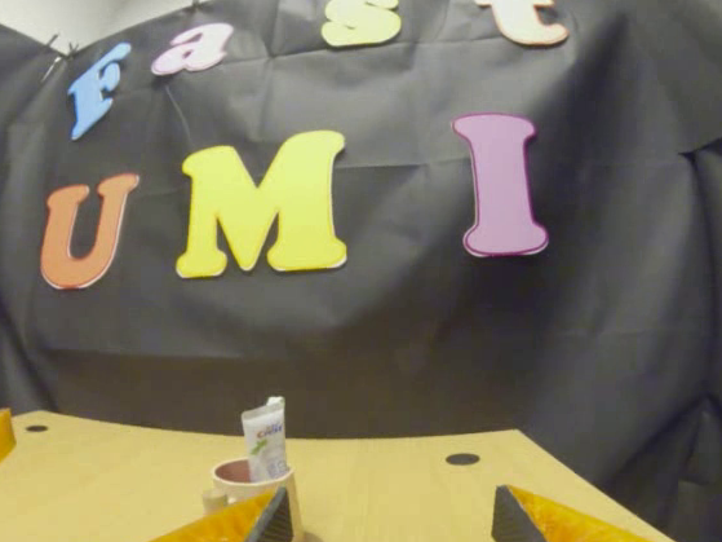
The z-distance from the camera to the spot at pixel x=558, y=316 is 68.1cm.
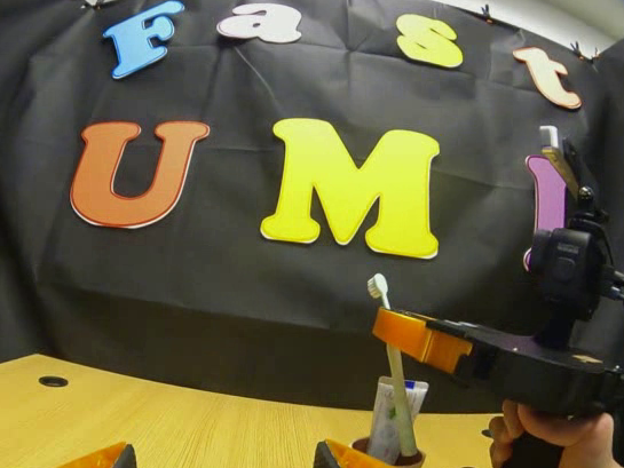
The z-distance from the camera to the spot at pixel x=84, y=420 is 33.3cm.
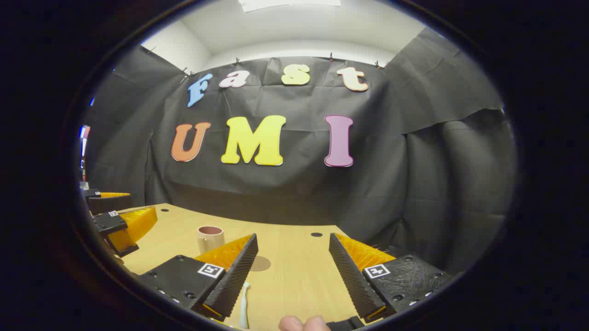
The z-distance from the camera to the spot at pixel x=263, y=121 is 83.1cm.
